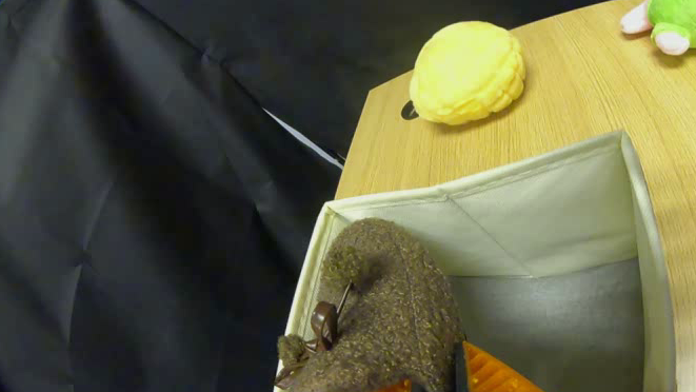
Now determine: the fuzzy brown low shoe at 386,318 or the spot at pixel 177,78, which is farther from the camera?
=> spot at pixel 177,78
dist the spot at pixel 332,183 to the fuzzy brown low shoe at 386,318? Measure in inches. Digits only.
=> 34.9
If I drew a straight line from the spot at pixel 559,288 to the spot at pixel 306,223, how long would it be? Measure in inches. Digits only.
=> 28.9
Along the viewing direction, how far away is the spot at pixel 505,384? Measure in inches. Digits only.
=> 3.6
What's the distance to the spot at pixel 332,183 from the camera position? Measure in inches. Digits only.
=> 39.7
